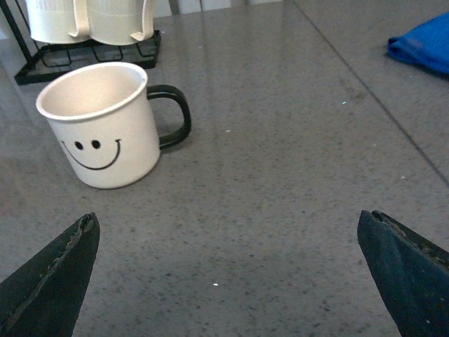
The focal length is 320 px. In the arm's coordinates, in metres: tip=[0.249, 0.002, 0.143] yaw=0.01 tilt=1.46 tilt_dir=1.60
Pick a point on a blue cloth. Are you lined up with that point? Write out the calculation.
Blue cloth: pixel (420, 44)
Going straight down, the gripper lands: below the picture
Offset right in the picture: about 0.252 m
Offset up in the picture: about 0.309 m
Picture right, in the arm's axes = (cos(yaw), sin(yaw)) = (cos(0.01), sin(0.01)) = (1.000, 0.010)
Picture up, in the arm's axes = (-sin(yaw), cos(yaw)) = (-0.010, 1.000)
Move = offset right * picture right + offset up * picture up = 0.252 * (1.000, 0.010) + 0.309 * (-0.010, 1.000) = (0.249, 0.312) m
Goal = tip + move = (0.249, 0.002) + (0.249, 0.312) = (0.498, 0.314) m
Length of the move = sqrt(0.249^2 + 0.312^2) = 0.399 m
Lined up (within 0.02 m)? 0.399 >= 0.02, so no
